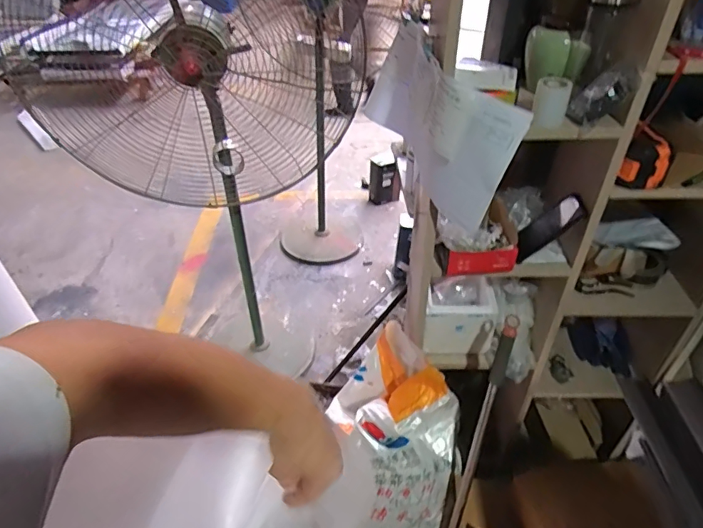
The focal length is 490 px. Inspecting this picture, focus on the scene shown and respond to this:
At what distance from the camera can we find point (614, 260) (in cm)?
101.3

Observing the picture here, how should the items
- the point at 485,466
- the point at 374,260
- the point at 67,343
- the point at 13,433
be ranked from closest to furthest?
1. the point at 13,433
2. the point at 67,343
3. the point at 485,466
4. the point at 374,260

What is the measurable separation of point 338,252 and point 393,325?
1.309 m

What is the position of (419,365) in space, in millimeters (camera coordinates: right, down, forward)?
(160, 238, 1144)

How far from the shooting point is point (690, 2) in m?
0.719

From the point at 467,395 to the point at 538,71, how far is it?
108.8cm

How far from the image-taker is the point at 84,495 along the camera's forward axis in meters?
0.409

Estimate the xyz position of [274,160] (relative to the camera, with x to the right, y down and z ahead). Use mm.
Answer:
(-219, -294, 1393)

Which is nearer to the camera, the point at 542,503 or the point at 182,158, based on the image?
the point at 542,503

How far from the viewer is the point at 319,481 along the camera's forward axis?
0.533 meters

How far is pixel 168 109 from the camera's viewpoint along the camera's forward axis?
114.3cm

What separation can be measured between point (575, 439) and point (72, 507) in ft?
4.501

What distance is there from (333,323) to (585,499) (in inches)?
47.72

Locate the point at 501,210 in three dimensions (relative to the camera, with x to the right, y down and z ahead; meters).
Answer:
(0.328, -0.118, 1.066)

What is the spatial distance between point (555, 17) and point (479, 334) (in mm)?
673

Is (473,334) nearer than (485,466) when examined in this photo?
Yes

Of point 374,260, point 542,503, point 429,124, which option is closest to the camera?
point 429,124

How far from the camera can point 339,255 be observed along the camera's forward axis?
2.481 m

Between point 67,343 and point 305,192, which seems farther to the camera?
point 305,192

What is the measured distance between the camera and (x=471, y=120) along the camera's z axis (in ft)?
2.385

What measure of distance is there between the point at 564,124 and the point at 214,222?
2096 millimetres

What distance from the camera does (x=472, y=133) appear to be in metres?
0.740

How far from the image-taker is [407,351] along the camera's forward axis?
1.171 m
